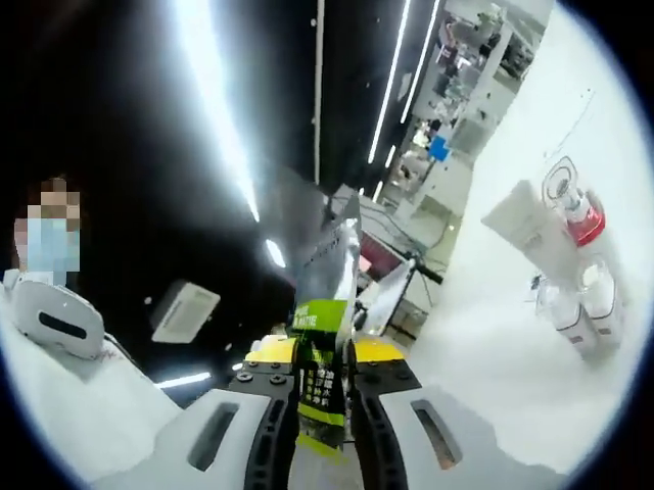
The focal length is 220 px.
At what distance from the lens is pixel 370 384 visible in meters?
0.069

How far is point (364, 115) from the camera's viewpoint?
12.962 feet

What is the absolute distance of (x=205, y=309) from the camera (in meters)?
2.623

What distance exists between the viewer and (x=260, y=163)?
2.024 ft

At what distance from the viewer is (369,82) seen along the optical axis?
328.8cm

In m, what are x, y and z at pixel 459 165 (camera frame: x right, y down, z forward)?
(1.552, -0.916, 2.010)

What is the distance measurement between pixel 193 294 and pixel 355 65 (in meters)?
4.280

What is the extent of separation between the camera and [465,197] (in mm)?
2289

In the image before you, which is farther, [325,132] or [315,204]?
[325,132]

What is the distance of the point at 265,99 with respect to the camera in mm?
2048

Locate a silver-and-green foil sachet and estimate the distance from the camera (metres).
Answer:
[325,306], 0.118 metres

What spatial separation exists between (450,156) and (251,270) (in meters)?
3.457

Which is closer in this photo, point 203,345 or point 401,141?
point 203,345

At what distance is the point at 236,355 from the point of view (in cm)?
430.2

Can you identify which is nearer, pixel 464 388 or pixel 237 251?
pixel 464 388

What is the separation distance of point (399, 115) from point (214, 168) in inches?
178.30

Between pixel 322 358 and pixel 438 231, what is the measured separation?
368.0 cm

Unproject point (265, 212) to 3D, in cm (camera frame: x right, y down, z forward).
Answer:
(-24.9, -14.1, 89.7)
